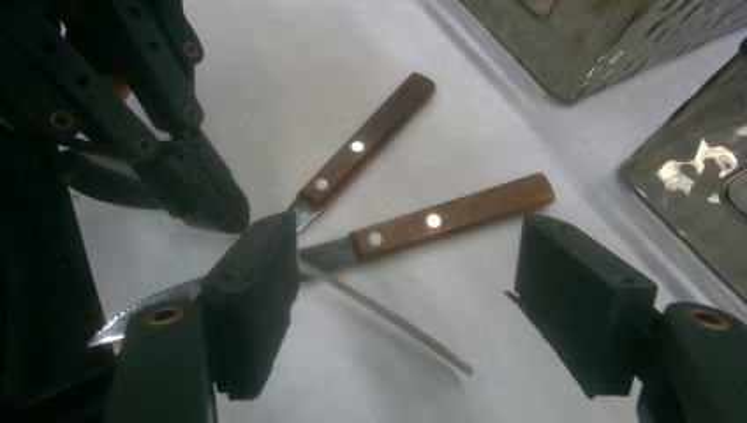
Query: Actual length of the knife handle located at x=522, y=196, please.
(1) 50 mm (2) 97 mm
Result: 2
Query: Can you estimate how wide the knife handle located at x=522, y=196 actually is in millimeters?
Result: 13 mm
